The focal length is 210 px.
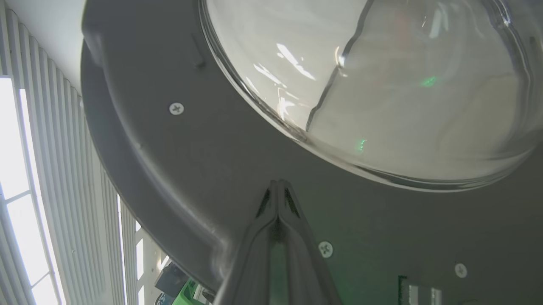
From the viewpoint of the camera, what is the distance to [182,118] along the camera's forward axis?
0.094 metres

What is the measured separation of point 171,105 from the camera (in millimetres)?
95

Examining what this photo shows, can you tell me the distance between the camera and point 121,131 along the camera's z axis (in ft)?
0.277

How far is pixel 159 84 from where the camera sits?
0.099 m

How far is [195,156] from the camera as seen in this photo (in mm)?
93
